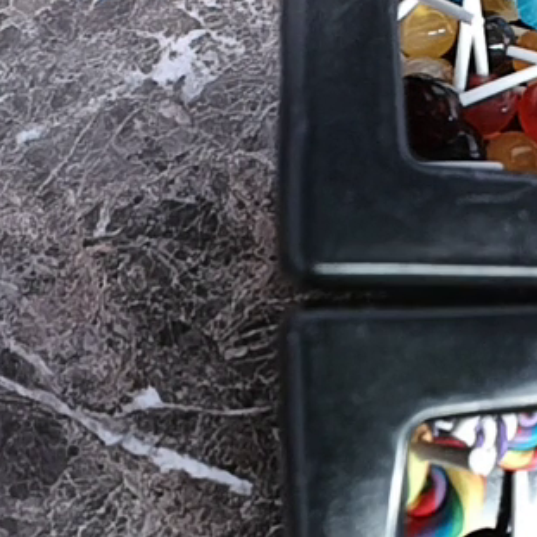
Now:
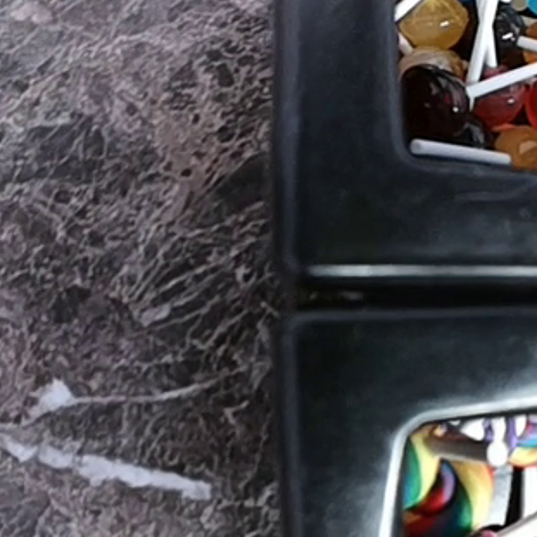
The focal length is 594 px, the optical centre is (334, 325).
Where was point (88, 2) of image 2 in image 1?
[219, 119]
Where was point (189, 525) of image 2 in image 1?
[230, 514]
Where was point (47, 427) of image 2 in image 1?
[135, 421]
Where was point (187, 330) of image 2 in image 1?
[256, 368]
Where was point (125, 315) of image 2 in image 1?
[213, 348]
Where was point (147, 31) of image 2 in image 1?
[259, 152]
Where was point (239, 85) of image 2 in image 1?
hidden
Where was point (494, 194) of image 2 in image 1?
on the gripper
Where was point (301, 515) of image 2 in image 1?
on the gripper
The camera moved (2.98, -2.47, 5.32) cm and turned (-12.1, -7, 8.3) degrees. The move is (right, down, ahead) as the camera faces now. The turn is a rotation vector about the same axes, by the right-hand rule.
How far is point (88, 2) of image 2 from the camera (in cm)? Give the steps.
Same point in image 1: (219, 119)
Lens distortion: too large to triangulate
Estimated depth ≈ 11.8 cm
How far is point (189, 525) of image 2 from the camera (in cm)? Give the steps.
Same point in image 1: (230, 514)
Lens distortion: too large to triangulate
Estimated depth ≈ 13.1 cm
